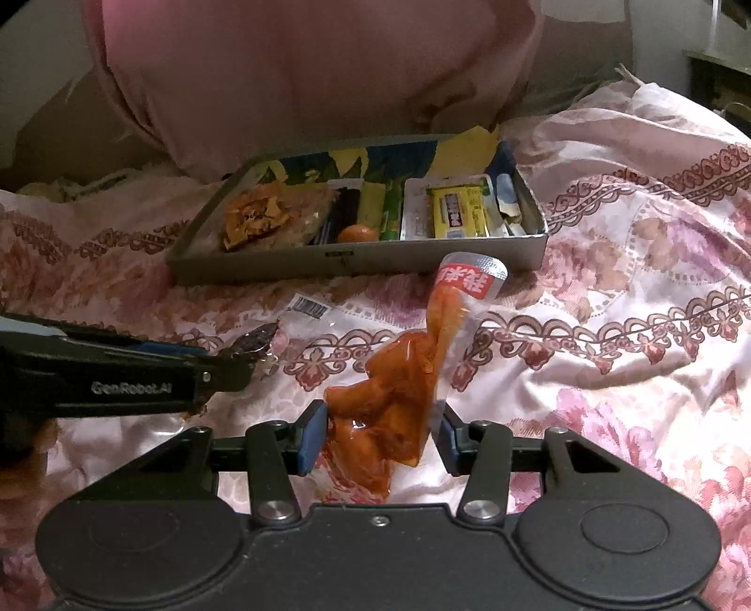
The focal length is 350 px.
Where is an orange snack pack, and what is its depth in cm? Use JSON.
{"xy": [381, 419], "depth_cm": 13.3}
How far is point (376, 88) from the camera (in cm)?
53.5
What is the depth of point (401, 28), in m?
0.43
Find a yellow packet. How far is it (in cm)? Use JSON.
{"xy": [457, 207], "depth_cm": 30.8}
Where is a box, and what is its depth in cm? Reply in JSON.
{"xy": [191, 262], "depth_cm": 29.8}
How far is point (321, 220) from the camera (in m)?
0.32
